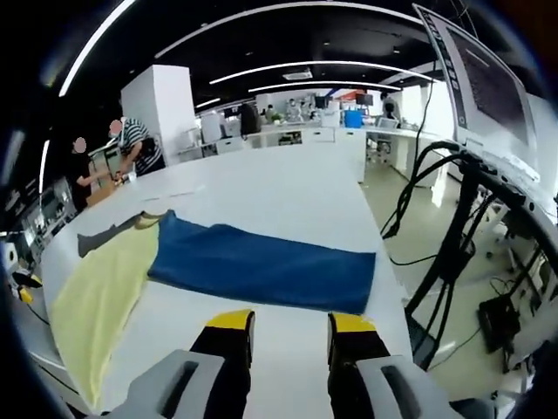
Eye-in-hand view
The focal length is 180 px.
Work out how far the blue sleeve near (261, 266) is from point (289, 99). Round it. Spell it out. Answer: twenty-one feet
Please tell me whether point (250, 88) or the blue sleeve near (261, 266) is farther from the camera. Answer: point (250, 88)
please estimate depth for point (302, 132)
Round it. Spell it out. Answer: seven feet
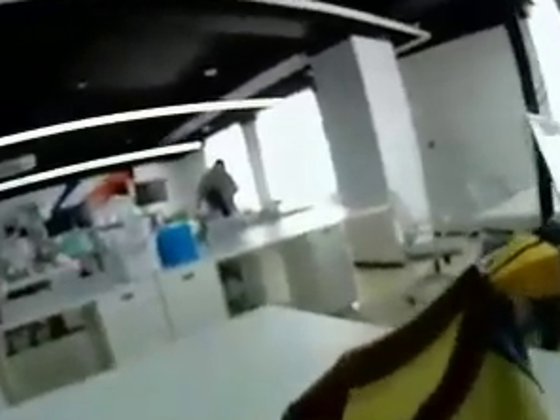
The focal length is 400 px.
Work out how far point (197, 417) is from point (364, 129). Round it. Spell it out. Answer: thirteen feet
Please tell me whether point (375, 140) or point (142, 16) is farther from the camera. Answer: point (375, 140)
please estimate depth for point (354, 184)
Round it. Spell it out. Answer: fourteen feet
